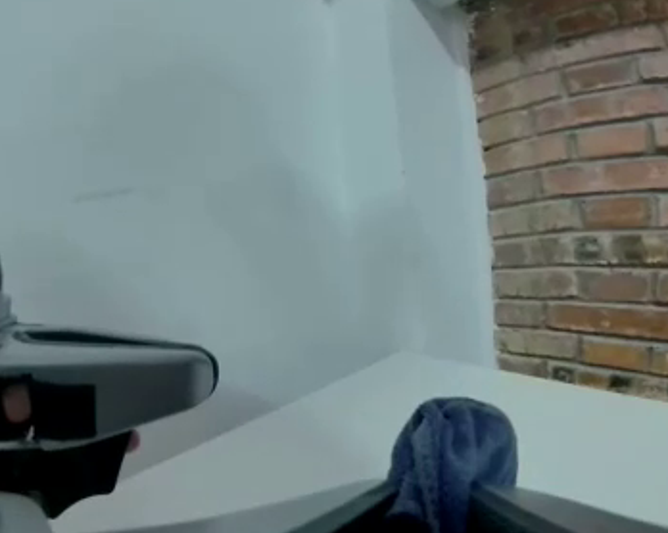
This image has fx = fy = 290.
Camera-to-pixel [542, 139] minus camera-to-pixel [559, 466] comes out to 28 cm.
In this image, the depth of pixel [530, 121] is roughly 43 cm.
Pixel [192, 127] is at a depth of 43 cm.
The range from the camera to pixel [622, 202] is 30 cm.
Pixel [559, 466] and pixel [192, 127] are 58 cm apart.
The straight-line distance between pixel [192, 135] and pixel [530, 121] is 53 cm.
